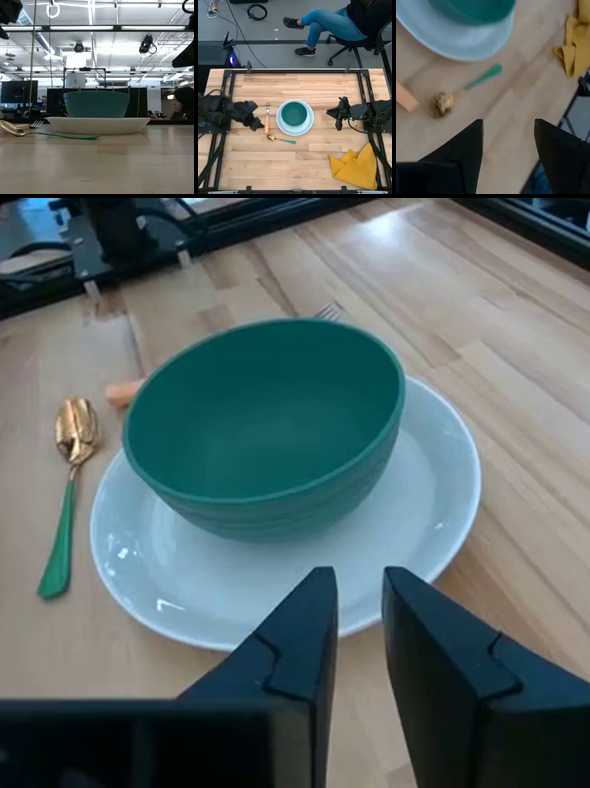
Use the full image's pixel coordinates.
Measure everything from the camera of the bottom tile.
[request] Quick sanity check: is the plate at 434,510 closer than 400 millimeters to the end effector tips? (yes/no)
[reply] Yes
